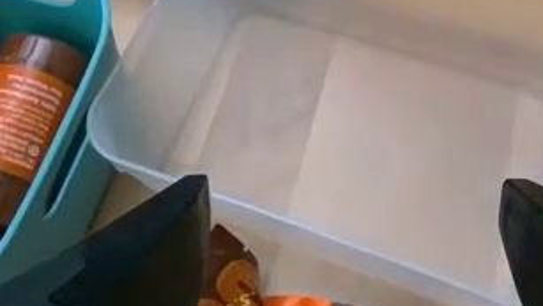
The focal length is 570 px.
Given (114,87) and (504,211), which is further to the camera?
(114,87)

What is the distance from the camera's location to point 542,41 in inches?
10.11

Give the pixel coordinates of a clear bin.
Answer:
(372,115)

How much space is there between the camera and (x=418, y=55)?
0.289 m

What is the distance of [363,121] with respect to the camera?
0.914 feet

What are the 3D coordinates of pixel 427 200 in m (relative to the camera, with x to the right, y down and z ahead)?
(0.071, 0.021, 0.261)

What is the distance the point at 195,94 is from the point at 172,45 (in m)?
0.037

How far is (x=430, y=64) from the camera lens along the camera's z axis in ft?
0.941

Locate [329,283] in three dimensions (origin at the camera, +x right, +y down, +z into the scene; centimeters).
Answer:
(2.5, 5.6, 25.1)

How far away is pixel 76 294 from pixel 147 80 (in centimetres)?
18.4

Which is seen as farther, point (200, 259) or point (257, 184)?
point (257, 184)

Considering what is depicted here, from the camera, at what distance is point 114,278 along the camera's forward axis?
67 mm

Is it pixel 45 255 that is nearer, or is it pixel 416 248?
pixel 45 255

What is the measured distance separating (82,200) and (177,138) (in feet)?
0.188

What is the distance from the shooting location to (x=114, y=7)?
1.039 feet

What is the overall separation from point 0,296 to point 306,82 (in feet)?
0.774

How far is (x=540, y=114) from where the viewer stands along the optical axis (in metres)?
0.273

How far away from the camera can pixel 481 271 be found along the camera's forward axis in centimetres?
24.8
